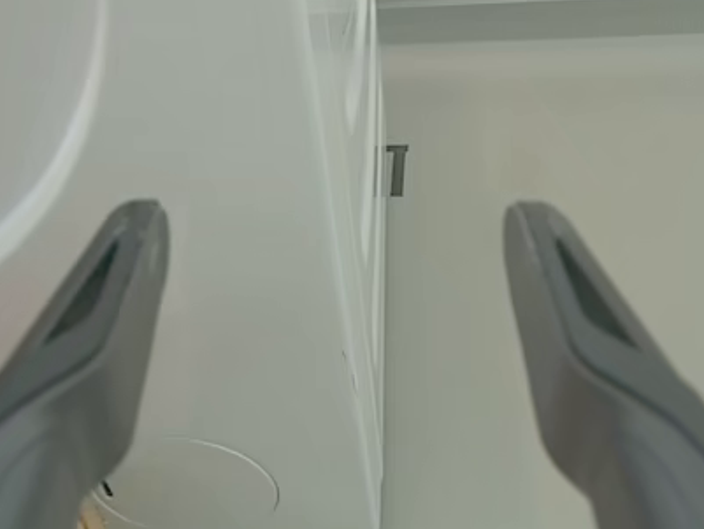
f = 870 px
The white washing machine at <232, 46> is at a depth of 0.29 m.
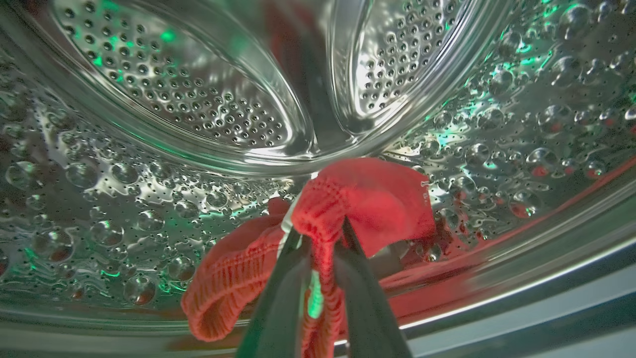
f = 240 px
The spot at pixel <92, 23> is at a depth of 0.20 m.
